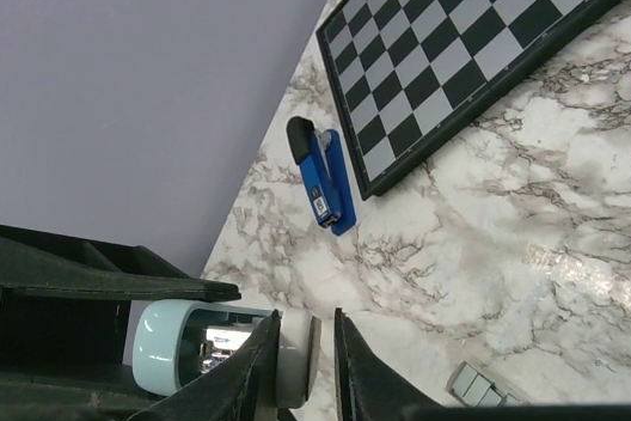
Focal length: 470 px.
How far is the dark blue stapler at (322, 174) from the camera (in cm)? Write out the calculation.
Actual size: about 14.4 cm
Endpoints: (309, 120), (338, 235)
Size in pixels = sqrt((338 - 309)^2 + (235 - 120)^2) = 119 px
Depth = focal length * actual size / size in pixels = 470 * 14.4 / 119 = 56.9 cm
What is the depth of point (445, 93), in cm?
43.6
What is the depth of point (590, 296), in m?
0.31
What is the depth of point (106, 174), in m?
0.67
